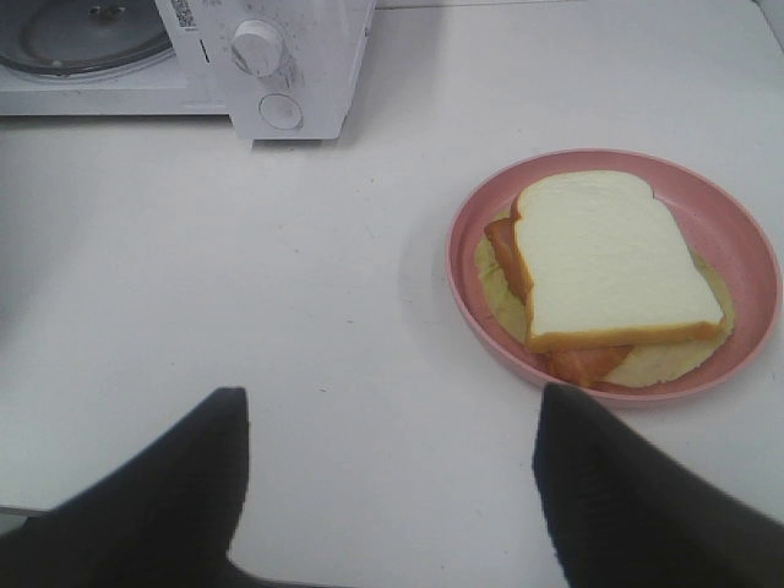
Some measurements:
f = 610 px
distance from camera to the sandwich at <606, 263> ... 0.38 m
range to the plate at <729, 233> from gripper tips ... 0.38 m
lateral correction for the sandwich at <606, 263> ... right
